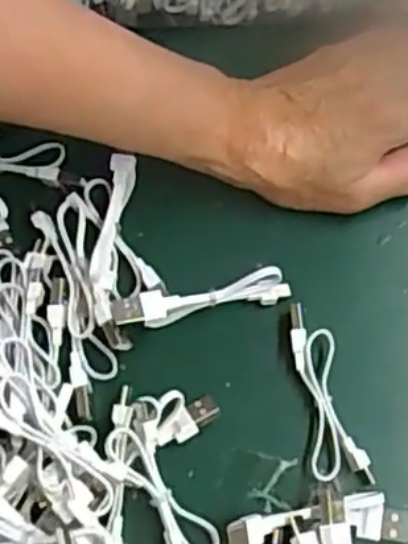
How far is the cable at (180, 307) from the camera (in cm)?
34.7
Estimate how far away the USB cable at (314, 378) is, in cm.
33.9
